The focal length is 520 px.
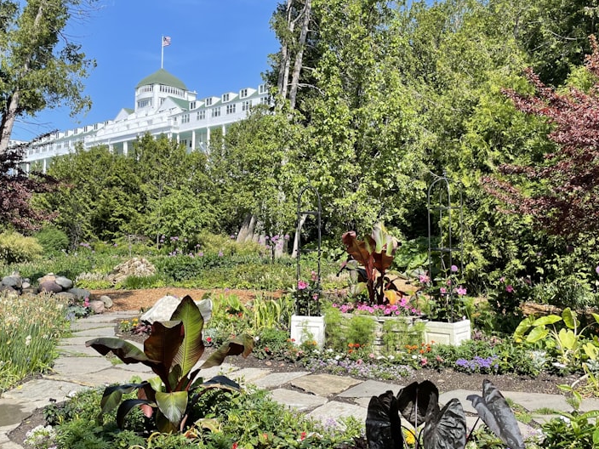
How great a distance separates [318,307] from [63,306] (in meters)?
3.41

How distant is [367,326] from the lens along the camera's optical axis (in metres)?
5.71

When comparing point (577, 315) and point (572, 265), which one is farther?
point (572, 265)

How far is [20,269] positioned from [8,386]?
12705 millimetres

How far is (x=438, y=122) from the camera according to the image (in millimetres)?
12625

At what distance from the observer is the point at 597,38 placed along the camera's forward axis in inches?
606

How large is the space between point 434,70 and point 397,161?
830cm

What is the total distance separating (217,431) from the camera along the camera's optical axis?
2.66 meters

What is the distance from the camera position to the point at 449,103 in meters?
12.3

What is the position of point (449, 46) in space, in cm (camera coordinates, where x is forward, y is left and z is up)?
(1576, -441, 524)

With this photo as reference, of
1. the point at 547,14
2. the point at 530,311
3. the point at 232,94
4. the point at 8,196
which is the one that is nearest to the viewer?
the point at 530,311

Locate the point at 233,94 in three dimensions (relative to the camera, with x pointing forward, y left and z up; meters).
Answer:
(45.82, 5.78, 11.31)

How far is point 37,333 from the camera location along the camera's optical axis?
519 centimetres

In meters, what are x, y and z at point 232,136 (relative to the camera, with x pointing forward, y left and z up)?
(23.22, 2.97, 3.89)

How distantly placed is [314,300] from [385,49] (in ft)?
27.5

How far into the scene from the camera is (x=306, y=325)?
19.4ft

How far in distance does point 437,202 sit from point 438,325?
653cm

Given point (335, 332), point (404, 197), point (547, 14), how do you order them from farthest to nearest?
point (547, 14)
point (404, 197)
point (335, 332)

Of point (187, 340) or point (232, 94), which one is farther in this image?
point (232, 94)

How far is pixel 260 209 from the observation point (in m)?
16.9

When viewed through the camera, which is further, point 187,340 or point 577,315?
point 577,315

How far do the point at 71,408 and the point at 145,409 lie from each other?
0.76 metres

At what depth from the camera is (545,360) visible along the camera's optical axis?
4973mm
